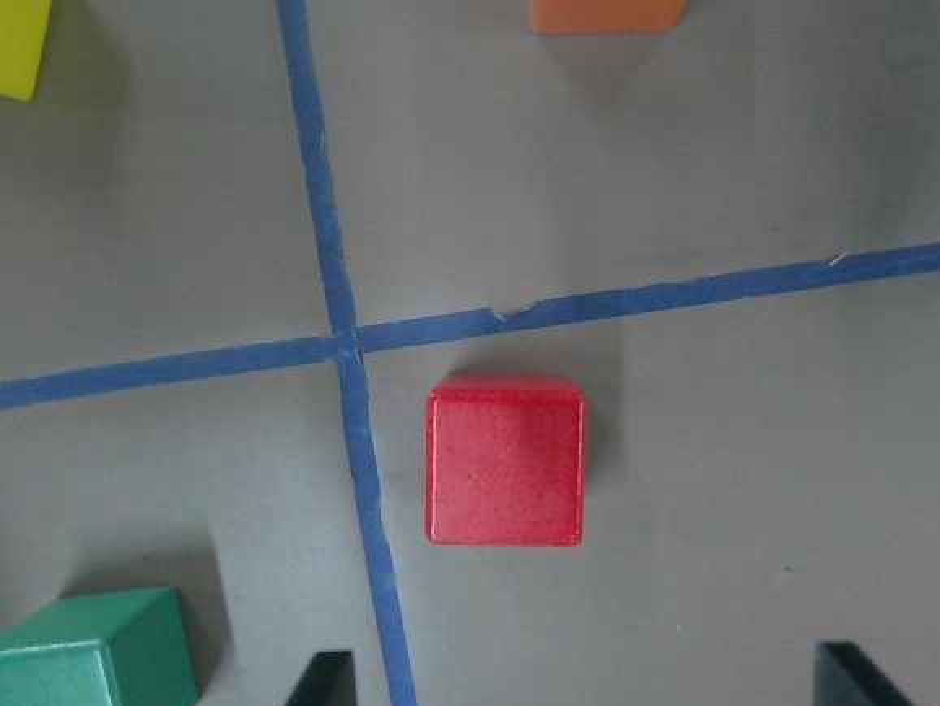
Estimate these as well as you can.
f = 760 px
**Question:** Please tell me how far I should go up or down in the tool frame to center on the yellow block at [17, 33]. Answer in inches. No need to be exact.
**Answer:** You'd move 6 in up.

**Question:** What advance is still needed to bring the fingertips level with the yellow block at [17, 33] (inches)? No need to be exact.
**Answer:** Roughly 4 in.

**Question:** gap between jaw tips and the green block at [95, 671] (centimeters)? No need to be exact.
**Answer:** Approximately 17 cm.

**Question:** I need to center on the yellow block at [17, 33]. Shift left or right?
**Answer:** That's left.

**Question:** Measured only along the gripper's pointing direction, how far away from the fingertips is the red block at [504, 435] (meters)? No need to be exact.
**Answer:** About 0.08 m along the axis.

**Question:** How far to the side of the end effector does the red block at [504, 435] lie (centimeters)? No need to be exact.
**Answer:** My estimate is 2 cm left.

